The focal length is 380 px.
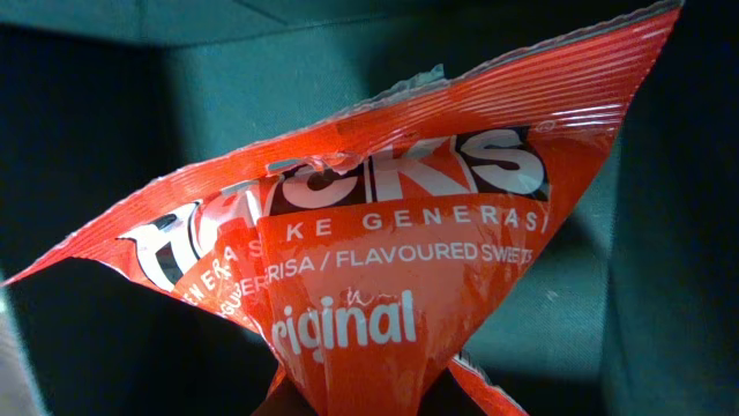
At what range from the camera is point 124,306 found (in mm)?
157

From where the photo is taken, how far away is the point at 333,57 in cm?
14.7

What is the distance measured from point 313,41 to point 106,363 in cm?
15.3

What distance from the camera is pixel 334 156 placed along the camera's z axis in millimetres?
86

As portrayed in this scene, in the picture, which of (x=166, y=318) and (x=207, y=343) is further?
(x=207, y=343)

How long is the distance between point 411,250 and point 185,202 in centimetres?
6.1

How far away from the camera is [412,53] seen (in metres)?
0.138

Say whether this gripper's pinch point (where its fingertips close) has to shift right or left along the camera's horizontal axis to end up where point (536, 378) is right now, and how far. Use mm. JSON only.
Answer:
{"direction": "right", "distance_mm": 73}

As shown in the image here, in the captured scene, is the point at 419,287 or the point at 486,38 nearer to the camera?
the point at 419,287

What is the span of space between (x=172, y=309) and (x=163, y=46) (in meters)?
0.121

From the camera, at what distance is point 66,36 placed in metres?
0.130

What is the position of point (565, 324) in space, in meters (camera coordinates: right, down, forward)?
(0.080, 0.047, 0.150)

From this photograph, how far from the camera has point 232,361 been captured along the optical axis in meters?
0.200

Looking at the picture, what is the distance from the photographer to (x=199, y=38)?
153 millimetres

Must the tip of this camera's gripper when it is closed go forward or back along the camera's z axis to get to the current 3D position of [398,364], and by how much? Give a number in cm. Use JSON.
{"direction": "back", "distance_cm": 3.4}

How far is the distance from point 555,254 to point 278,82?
131mm

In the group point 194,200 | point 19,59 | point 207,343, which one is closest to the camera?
point 194,200

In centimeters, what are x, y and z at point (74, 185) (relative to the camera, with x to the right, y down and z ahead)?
(-10.7, -0.8, 13.7)

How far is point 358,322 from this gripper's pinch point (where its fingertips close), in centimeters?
3.5

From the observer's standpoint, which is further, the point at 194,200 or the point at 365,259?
the point at 194,200

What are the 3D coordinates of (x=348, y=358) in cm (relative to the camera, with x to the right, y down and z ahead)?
(-0.3, 2.7, 6.6)

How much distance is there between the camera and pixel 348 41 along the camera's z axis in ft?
0.469

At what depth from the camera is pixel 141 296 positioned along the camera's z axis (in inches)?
6.49

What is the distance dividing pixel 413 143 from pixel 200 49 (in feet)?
0.404

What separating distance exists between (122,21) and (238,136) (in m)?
0.059

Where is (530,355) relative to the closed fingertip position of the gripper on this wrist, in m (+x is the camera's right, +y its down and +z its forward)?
(0.070, 0.028, 0.062)

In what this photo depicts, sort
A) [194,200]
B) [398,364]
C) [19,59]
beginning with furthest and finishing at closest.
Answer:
1. [19,59]
2. [194,200]
3. [398,364]
